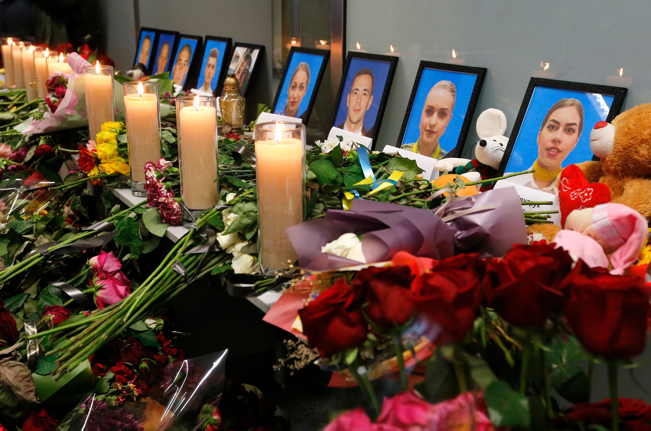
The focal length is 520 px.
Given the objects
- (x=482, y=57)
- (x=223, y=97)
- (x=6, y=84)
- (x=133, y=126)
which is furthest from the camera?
(x=6, y=84)

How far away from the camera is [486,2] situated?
4.35ft

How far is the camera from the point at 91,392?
88 cm

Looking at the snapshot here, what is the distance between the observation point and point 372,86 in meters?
1.73

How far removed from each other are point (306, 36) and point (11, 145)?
115 cm

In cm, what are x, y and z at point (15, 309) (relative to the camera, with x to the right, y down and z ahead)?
(-58, 17, 97)

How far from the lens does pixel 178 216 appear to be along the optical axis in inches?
38.5

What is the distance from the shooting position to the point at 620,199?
822 millimetres

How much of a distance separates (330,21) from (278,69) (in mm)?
459

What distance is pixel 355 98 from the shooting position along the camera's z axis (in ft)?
5.86

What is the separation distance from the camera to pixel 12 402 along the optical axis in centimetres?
80

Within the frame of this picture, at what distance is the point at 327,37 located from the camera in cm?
194

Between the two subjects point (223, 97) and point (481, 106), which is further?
point (223, 97)

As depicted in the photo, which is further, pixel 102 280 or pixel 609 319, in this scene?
pixel 102 280

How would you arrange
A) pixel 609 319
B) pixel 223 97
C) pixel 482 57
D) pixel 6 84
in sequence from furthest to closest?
pixel 6 84 > pixel 223 97 > pixel 482 57 > pixel 609 319

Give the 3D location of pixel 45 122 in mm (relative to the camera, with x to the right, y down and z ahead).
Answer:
(-866, -289, 1613)

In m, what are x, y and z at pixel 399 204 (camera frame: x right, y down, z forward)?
(0.11, -0.02, 0.76)

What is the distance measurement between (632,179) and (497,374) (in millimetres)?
525

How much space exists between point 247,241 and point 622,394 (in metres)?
0.55

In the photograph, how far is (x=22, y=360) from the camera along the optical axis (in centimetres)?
80

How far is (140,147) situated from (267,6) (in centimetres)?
138

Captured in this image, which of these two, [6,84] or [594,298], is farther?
[6,84]

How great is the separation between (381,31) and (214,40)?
4.14 ft
